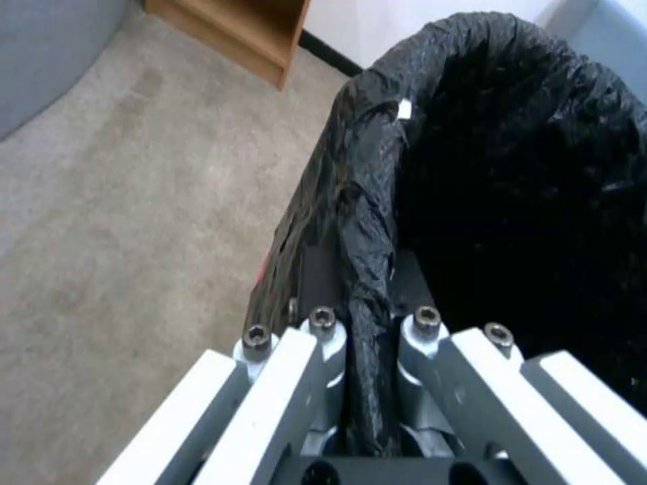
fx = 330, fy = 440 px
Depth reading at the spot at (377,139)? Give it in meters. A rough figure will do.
0.10

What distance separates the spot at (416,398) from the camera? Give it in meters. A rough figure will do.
0.08

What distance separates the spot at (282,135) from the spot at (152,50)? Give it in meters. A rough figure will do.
0.35

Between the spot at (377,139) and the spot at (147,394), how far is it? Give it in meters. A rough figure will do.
0.44

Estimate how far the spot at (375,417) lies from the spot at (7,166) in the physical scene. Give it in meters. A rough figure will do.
0.64

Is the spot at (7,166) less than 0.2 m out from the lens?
No.

